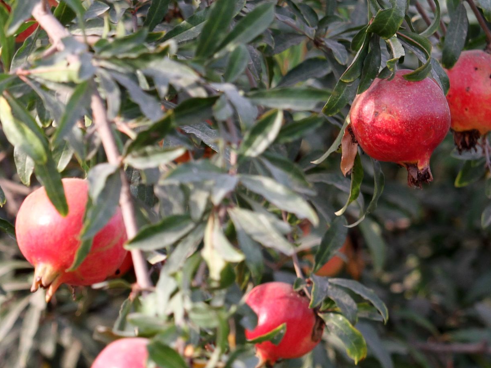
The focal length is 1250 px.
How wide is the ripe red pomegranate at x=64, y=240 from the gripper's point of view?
around 0.086 meters

